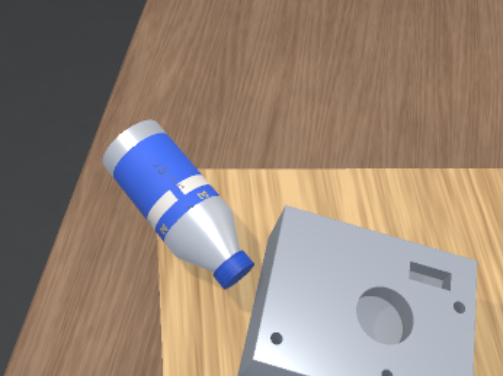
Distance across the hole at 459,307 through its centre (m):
0.009
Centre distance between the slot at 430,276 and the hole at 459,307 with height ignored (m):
0.028
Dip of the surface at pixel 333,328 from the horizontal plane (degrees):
0
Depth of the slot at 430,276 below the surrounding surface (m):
0.015
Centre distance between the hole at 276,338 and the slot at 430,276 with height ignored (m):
0.126
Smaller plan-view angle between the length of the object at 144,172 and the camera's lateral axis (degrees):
49
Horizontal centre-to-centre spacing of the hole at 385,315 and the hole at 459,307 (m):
0.056
